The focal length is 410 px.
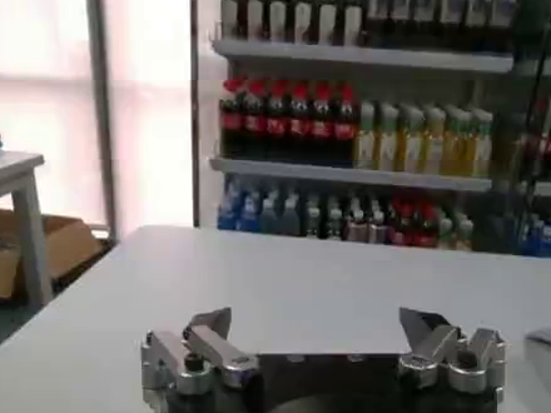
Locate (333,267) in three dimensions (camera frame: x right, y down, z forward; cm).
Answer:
(7.4, 7.6, 51.5)

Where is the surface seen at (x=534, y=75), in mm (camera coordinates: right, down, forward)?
(689, -348, 1070)

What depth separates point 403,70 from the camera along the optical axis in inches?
60.01

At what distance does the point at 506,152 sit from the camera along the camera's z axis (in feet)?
3.90

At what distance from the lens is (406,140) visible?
126.4cm

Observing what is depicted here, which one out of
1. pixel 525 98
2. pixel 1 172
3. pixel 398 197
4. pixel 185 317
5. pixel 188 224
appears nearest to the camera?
pixel 185 317

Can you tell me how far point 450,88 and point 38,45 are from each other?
1803 mm

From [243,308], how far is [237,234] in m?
0.19

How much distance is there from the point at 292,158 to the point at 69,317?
98.9cm

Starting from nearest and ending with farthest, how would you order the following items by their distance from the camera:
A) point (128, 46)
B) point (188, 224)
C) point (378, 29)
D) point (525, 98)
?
point (525, 98)
point (378, 29)
point (128, 46)
point (188, 224)

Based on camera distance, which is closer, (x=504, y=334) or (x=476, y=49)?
(x=504, y=334)

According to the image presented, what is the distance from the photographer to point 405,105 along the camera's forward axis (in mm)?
1339

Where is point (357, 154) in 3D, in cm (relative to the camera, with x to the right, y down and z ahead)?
(25.9, -16.3, 129.5)

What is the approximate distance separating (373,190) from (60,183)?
156.4cm

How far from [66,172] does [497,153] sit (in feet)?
6.30

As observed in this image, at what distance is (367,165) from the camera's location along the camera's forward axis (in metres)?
1.30

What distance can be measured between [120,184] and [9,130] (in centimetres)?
59.5

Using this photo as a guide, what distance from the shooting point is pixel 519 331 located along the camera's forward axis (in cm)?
39.8

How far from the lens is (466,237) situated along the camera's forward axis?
131.7 cm

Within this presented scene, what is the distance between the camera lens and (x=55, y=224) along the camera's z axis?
212.8cm

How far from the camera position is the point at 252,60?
1552mm

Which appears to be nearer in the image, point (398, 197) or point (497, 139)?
point (497, 139)

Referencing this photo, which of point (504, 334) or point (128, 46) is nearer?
point (504, 334)
